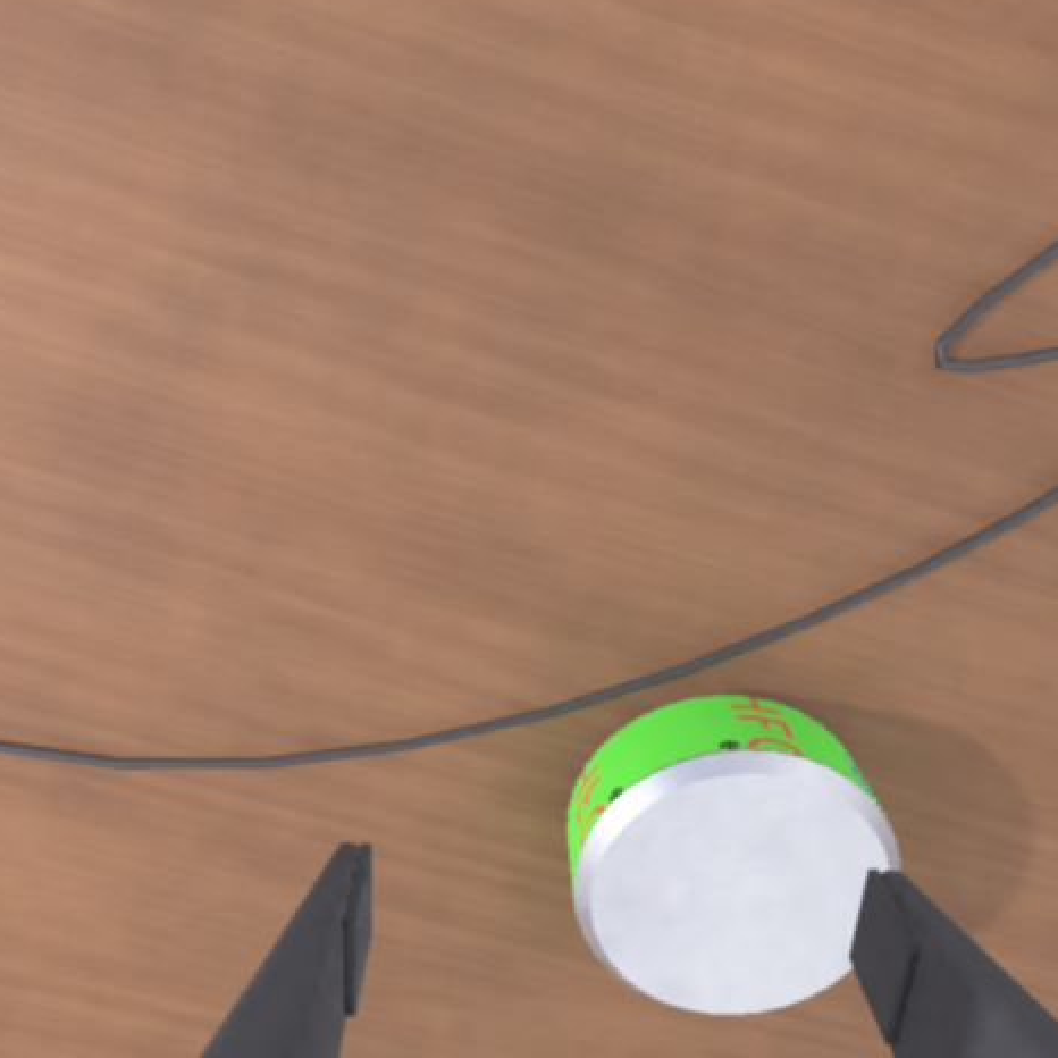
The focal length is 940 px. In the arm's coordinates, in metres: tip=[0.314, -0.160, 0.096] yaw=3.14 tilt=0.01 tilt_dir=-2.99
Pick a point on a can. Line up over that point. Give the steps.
Can: pixel (723, 854)
Where the gripper would land: (567, 573)
Offset right in the picture ≈ 0.041 m
Offset up in the picture ≈ -0.061 m
Picture right, in the arm's axes = (cos(yaw), sin(yaw)) = (cos(3.14), sin(3.14)) = (-1.000, 0.002)
Picture up, in the arm's axes = (-sin(yaw), cos(yaw)) = (-0.002, -1.000)
Move = offset right × picture right + offset up × picture up = 0.041 × (-1.000, 0.002) + (-0.061) × (-0.002, -1.000) = (-0.041, 0.061) m
New position = tip + move = (0.314, -0.160) + (-0.041, 0.061) = (0.273, -0.099) m
Length of the move = √((-0.041)² + 0.061²) = 0.073 m
Lined up already (within 0.02 m)? 0.073 ≥ 0.02, so no
